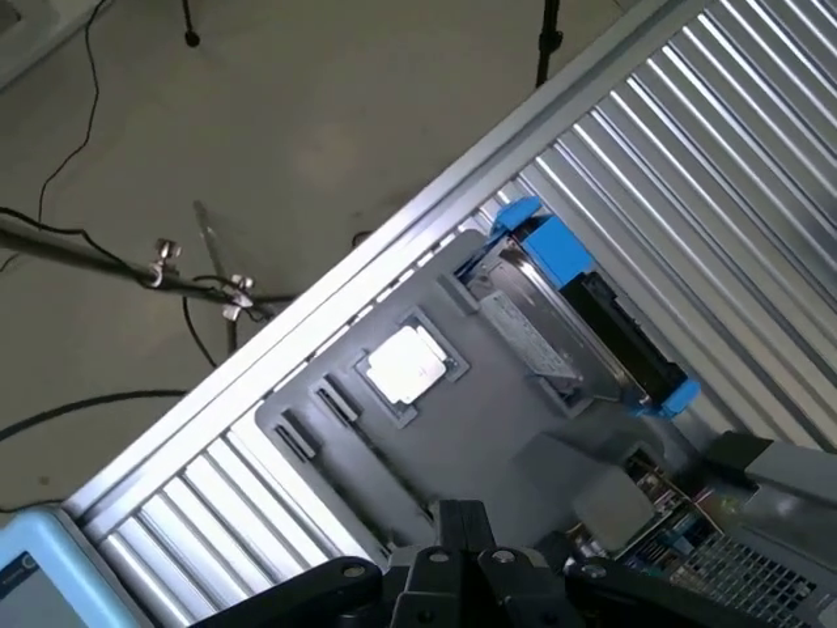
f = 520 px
(1) Do you think the CPU chip at x=404, y=365 or the blue caddy at x=582, y=308 is closer to the camera?
Solution: the blue caddy
(2) what is distance between the blue caddy at x=582, y=308 and the CPU chip at x=404, y=365
Solution: 15.6 cm
(3) Before I pick it up, is the CPU chip at x=404, y=365 wider than 3.5 cm? (yes/no)
Solution: yes
